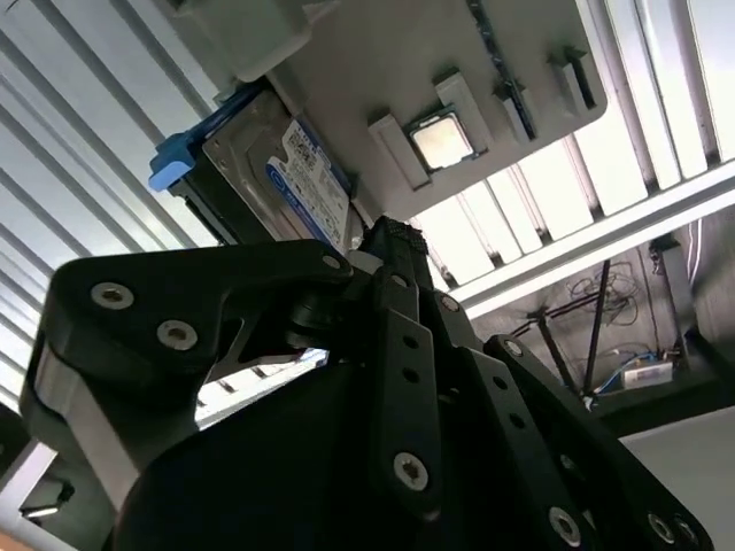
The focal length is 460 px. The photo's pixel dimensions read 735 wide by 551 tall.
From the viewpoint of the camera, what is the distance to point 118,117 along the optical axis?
0.308m

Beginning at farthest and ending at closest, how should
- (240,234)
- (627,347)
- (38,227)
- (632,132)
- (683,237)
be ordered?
(627,347)
(683,237)
(38,227)
(632,132)
(240,234)

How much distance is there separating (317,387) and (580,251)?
329 millimetres

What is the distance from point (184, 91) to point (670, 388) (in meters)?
1.773

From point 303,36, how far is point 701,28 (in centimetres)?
26.0

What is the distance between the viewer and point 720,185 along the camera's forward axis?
0.322 metres

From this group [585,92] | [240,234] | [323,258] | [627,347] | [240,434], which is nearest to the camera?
[240,434]

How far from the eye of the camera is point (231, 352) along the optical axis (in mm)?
98

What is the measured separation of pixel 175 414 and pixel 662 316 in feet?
5.280

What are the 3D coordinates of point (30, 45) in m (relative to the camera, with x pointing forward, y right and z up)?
(0.285, -0.212, 0.144)

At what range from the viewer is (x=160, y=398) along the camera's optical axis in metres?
0.070

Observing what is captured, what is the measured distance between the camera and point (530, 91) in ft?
0.928

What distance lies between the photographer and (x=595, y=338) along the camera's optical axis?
1.173 metres

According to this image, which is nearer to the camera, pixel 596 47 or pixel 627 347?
pixel 596 47

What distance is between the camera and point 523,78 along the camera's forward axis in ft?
0.916

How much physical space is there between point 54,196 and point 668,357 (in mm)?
1690

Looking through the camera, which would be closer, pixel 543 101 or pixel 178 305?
pixel 178 305

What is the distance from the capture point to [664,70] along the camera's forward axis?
283 millimetres

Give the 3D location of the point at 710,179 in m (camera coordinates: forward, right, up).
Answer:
(0.319, 0.245, 0.067)

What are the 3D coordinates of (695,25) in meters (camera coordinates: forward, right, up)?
(0.269, 0.197, 0.148)

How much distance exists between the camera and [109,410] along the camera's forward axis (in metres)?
0.068

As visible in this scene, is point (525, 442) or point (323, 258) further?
point (323, 258)
